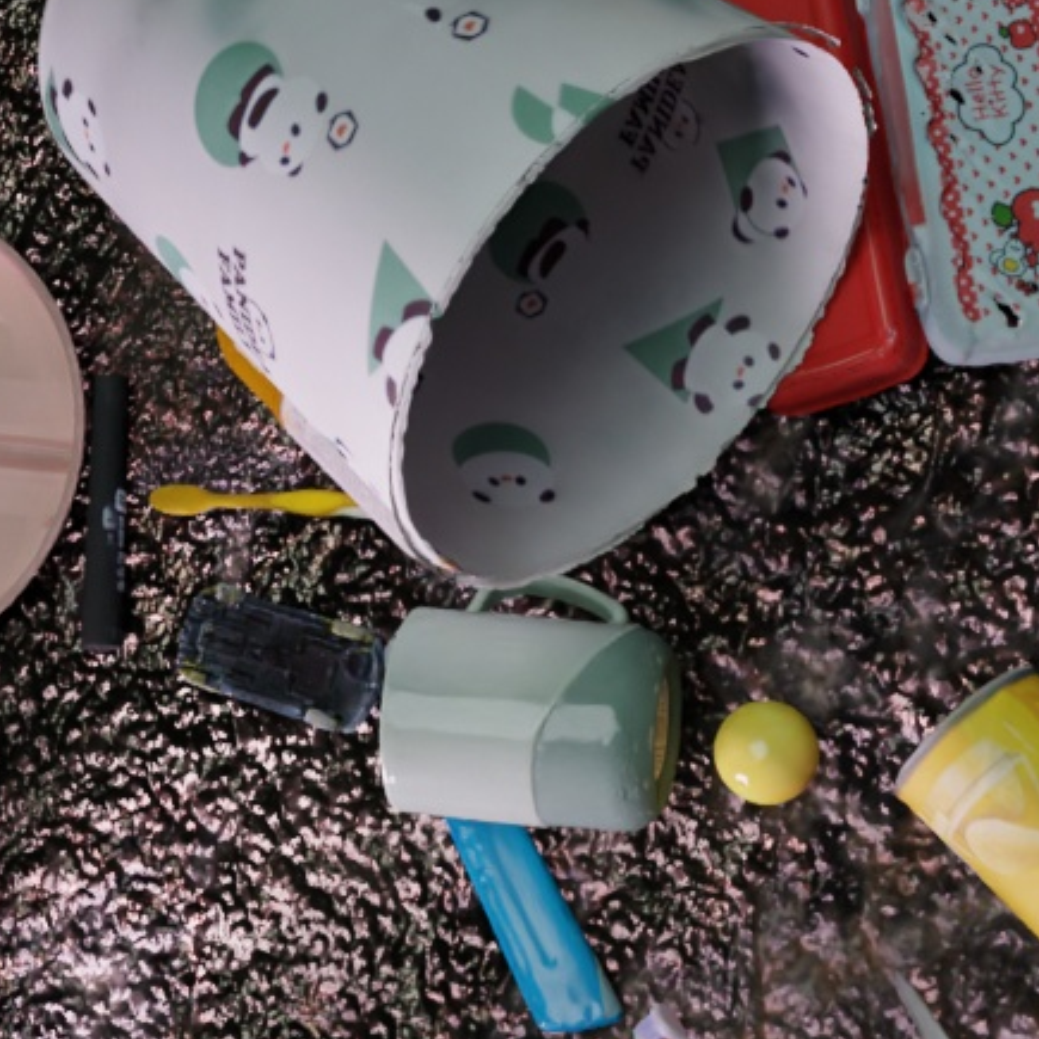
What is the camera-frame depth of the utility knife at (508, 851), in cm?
91.5
